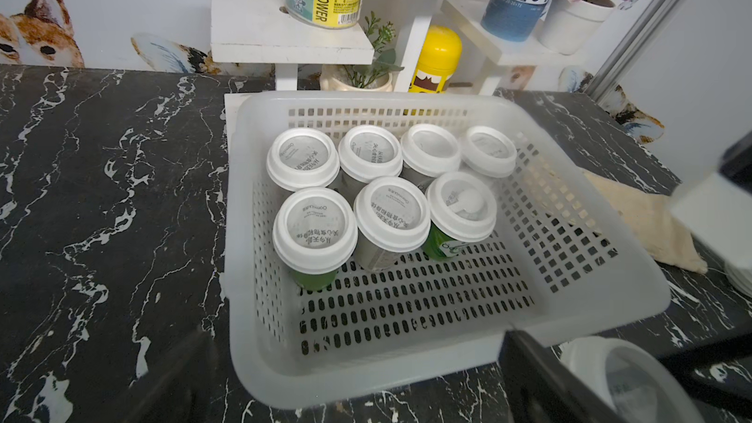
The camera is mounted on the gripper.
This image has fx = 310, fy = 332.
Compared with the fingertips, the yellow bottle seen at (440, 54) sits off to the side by 108 millimeters right.
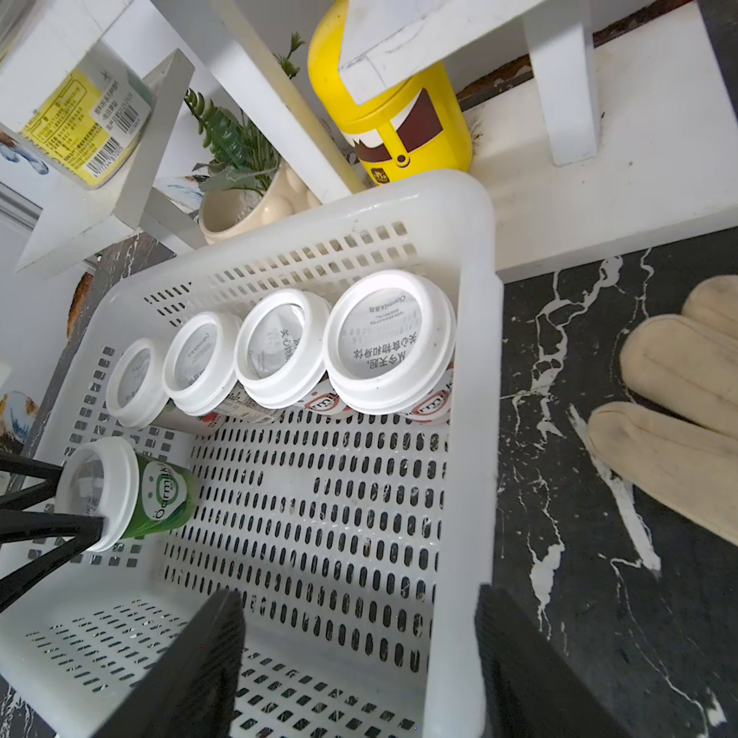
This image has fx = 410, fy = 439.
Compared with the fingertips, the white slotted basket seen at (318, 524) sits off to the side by 30 millimeters left.
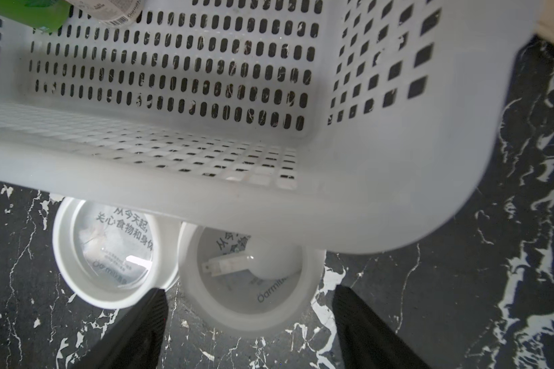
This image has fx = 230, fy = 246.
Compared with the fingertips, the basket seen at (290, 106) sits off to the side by 29 millimeters right.
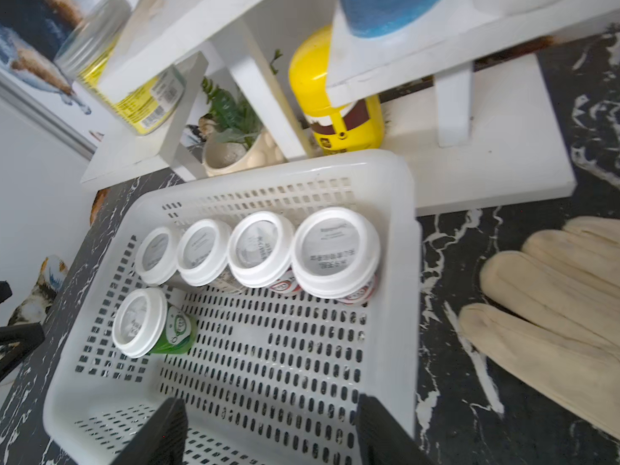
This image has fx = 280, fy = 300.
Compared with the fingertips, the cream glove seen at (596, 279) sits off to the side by 224 millimeters right.
